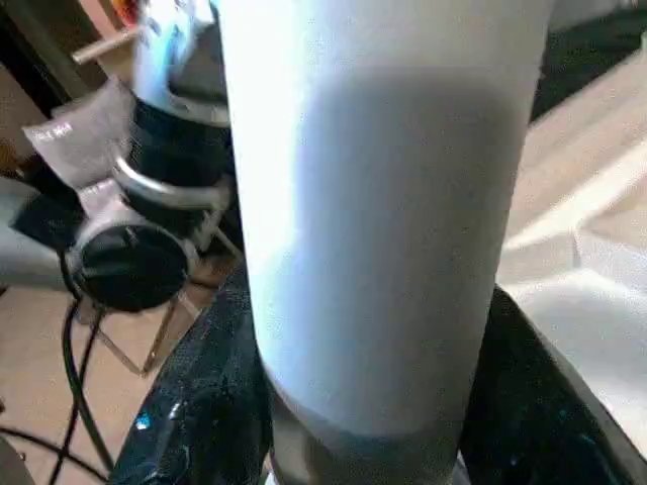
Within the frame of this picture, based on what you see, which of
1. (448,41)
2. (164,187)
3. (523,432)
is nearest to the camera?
(448,41)

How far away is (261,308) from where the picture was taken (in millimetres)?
65

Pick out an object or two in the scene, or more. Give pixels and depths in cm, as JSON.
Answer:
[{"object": "leg", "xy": [384, 222], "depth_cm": 5.0}]

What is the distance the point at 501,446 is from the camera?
0.218 feet

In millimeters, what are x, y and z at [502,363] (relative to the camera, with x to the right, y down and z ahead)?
(31, 20, 68)

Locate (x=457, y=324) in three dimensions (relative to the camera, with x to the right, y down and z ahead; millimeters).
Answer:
(20, 12, 60)

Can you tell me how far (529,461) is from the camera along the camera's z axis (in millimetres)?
62

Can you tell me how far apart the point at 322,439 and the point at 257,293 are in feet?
0.09

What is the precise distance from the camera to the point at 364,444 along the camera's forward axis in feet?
0.22

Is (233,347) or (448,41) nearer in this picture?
(448,41)

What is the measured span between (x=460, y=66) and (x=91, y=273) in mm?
296

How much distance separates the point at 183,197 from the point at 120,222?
0.05 m

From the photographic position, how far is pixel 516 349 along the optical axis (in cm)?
6.8

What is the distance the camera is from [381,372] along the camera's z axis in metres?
0.06

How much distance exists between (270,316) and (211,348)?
12 mm

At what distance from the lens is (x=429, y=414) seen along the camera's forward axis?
67mm

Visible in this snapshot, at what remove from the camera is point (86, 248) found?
270 mm

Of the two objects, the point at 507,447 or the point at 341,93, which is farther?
the point at 507,447
